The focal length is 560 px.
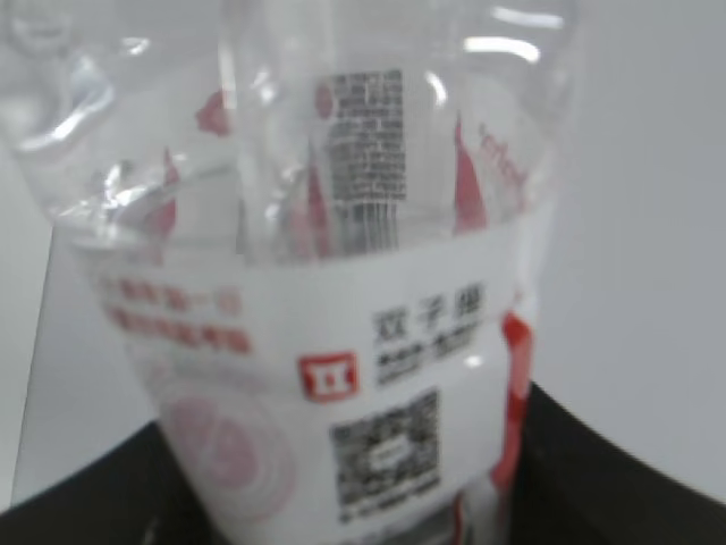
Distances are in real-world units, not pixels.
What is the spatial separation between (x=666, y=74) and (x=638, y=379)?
0.657 feet

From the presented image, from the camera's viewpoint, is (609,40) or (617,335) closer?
(617,335)

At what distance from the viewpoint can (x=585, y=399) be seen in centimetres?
30.7

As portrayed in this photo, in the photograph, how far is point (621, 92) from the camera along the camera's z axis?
36.6cm

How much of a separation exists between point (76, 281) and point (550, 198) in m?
0.304

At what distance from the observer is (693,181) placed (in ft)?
1.120

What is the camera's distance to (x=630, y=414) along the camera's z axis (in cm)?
30.3

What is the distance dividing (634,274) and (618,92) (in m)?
0.124

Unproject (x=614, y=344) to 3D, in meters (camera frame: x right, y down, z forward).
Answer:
(0.140, 0.052, 0.315)

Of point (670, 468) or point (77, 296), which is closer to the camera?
point (670, 468)

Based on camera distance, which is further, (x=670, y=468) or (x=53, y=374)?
(x=53, y=374)

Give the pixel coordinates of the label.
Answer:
[342,375]

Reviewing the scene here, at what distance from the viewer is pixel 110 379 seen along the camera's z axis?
34.2 cm

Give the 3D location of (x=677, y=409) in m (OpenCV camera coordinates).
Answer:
(0.167, 0.085, 0.301)

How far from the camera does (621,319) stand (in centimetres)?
31.9

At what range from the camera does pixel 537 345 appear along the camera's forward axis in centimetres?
31.7

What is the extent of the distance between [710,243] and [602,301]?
73mm

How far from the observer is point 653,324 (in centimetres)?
31.7
